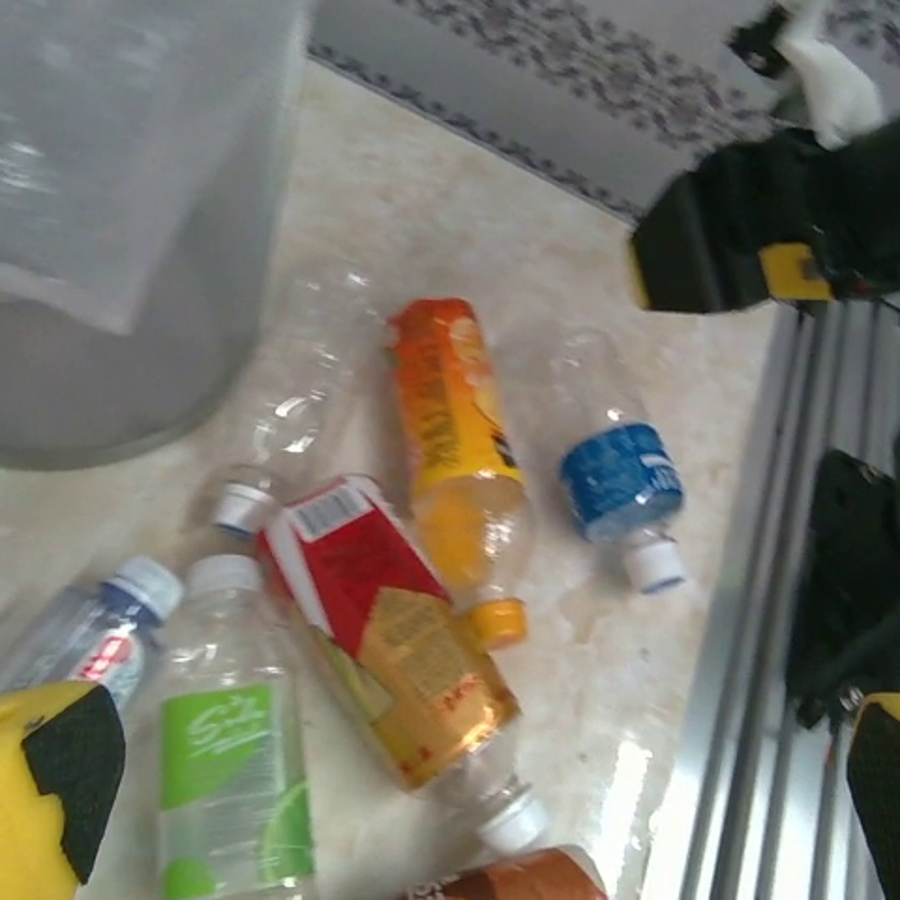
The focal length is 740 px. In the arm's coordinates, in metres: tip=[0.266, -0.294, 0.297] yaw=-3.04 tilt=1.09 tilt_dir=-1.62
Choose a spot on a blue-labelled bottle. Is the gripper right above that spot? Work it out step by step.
Blue-labelled bottle: pixel (617, 473)
Where the gripper would land: (314, 886)
Error right in the picture ~ 0.138 m
Error up in the picture ~ 0.202 m
Picture right, in the arm's axes = (cos(yaw), sin(yaw)) = (cos(-3.04), sin(-3.04)) = (-0.995, -0.101)
Picture up, in the arm's axes = (-sin(yaw), cos(yaw)) = (0.101, -0.995)
Move = error right * picture right + error up * picture up = 0.138 * (-0.995, -0.101) + 0.202 * (0.101, -0.995) = (-0.117, -0.215) m
Goal = tip + move = (0.266, -0.294) + (-0.117, -0.215) = (0.149, -0.509) m
Distance to move = sqrt((-0.117)**2 + (-0.215)**2) = 0.245 m
Lined up (within 0.02 m)? 0.245 >= 0.02, so no
